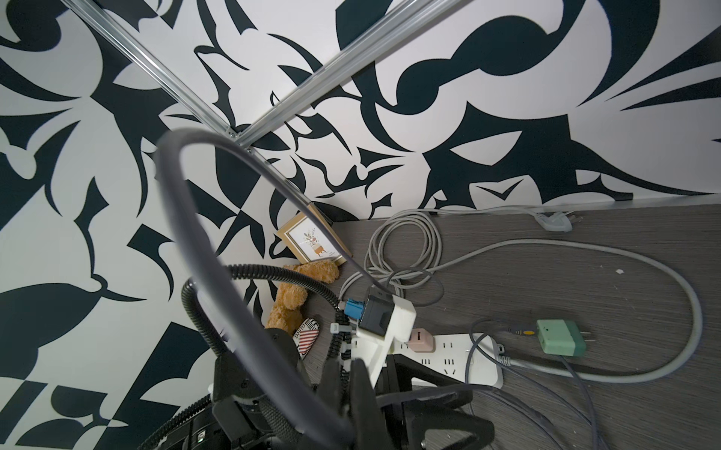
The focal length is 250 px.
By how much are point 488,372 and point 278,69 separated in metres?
0.614

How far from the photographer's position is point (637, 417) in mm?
299

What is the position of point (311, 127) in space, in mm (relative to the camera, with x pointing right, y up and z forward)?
(-83, 218, 593)

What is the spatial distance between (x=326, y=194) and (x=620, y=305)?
26.81 inches

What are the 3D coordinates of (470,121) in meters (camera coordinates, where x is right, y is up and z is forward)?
(0.211, 0.168, 0.430)

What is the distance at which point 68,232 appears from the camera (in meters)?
0.510

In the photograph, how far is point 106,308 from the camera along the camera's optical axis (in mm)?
548

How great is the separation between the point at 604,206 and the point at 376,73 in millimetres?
445

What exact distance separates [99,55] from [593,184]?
1.007m

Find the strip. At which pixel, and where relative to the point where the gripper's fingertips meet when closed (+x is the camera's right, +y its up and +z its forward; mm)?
[464, 346], offset (197, -137, 328)

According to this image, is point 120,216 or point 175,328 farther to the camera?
point 175,328

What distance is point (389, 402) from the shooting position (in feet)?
0.663

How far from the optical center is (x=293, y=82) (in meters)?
0.502

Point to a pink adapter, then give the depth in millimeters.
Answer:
[419,338], 439 millimeters

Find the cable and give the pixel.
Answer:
(187,203)

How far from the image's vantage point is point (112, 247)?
557mm

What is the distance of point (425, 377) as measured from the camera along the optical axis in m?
0.253

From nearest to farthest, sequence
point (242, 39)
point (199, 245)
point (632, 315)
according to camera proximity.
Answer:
point (199, 245), point (632, 315), point (242, 39)

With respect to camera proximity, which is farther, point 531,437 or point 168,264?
point 168,264

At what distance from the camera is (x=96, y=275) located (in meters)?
0.538
